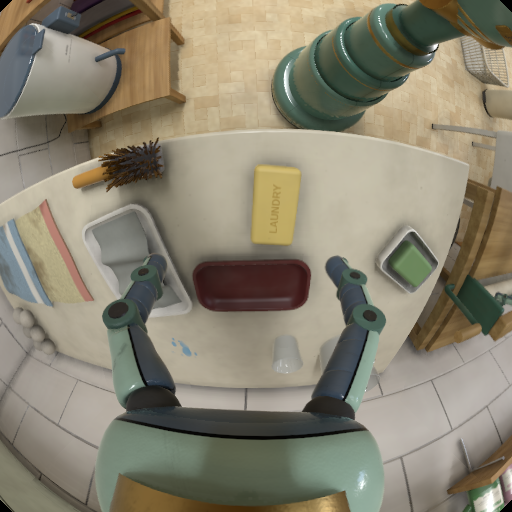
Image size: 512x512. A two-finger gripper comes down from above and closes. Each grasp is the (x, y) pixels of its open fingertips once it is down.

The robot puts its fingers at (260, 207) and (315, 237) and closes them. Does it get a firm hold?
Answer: No

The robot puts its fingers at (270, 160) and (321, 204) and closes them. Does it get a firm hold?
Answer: No

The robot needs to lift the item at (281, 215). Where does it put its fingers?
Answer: [[243, 201], [303, 206]]

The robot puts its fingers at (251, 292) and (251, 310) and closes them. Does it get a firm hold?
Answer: Yes

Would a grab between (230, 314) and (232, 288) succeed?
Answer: Yes

